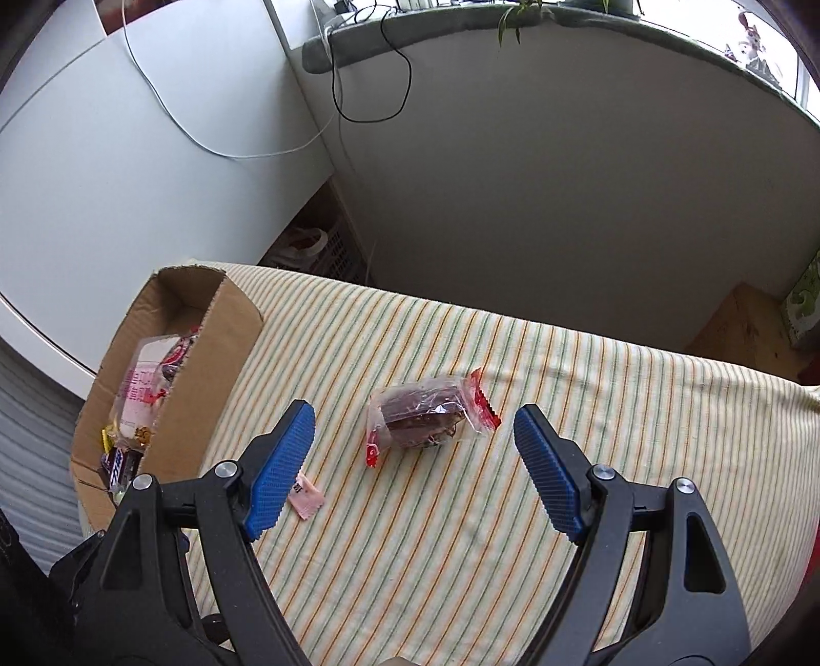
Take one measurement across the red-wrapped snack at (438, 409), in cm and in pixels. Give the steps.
Real size ≈ 6.4 cm
Edges: (367, 431), (485, 396)
Size in pixels = sqrt((485 - 367)^2 + (431 - 396)^2) = 123 px
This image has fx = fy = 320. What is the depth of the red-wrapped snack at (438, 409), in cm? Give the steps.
Depth = focal length * real size / size in pixels = 320 * 6.4 / 123 = 16.7 cm
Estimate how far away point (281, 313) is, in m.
0.263
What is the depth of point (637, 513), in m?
0.055
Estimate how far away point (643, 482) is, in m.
0.132
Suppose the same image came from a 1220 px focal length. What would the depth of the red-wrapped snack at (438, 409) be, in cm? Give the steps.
Depth = focal length * real size / size in pixels = 1220 * 6.4 / 123 = 63.5 cm
